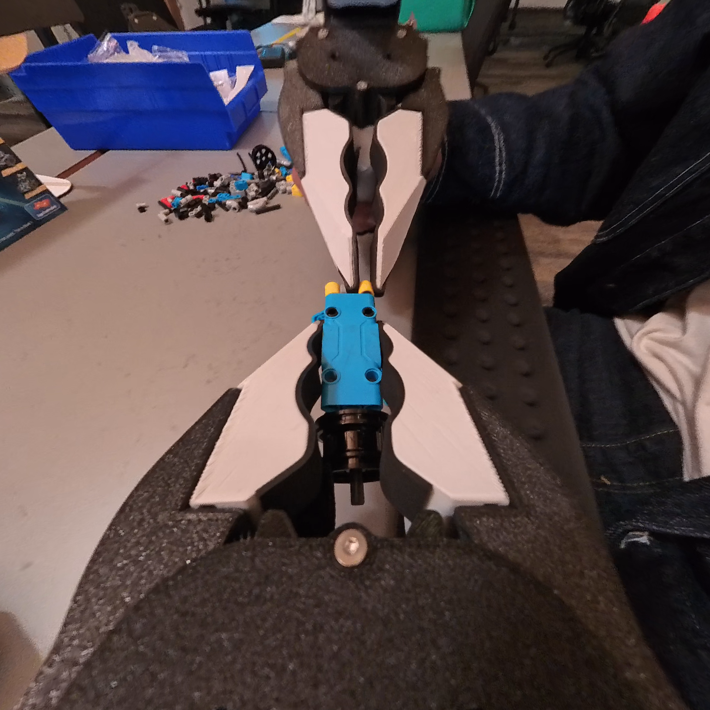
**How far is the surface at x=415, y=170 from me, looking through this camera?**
15.1 cm

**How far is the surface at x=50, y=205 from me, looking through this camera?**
35.4 cm

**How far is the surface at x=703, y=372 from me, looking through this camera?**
21.7 cm

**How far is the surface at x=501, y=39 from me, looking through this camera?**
371.4 cm

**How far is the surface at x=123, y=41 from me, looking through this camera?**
50.2 cm

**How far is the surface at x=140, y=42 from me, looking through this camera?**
49.6 cm

